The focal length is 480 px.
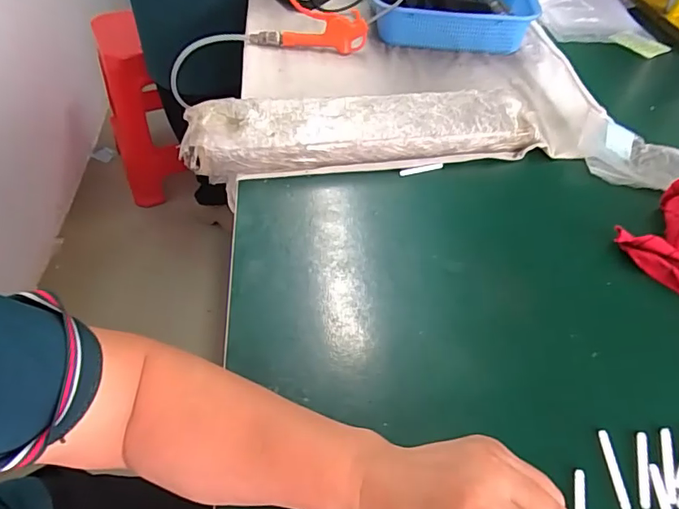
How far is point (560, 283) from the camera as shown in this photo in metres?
0.504

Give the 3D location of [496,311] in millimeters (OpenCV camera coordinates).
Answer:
(153, 55, 465)

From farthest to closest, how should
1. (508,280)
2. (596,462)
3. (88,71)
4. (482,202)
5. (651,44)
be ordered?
(88,71) > (651,44) > (482,202) > (508,280) > (596,462)

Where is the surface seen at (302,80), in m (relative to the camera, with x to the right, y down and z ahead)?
(-0.059, -0.277, 0.760)

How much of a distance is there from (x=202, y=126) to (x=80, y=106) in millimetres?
1206

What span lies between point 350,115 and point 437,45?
0.310 m

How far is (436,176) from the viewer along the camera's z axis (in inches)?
24.00

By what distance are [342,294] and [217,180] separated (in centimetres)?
26.1

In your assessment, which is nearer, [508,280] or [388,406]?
[388,406]

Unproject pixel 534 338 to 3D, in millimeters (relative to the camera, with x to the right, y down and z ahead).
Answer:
(183, 78, 447)

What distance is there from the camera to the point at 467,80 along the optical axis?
767 mm

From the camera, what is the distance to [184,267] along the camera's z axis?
1.522 m

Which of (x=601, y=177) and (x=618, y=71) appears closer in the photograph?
(x=601, y=177)

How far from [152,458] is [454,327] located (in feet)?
0.902

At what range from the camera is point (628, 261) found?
0.525 meters

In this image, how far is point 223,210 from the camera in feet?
4.813

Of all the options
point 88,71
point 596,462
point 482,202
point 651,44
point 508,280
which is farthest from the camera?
point 88,71

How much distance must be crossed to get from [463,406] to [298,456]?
6.16 inches

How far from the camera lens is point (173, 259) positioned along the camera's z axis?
152.6 cm

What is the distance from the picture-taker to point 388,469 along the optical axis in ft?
0.941

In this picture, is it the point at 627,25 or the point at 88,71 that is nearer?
the point at 627,25

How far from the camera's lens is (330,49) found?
2.574 feet

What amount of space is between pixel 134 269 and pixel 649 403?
1.451m
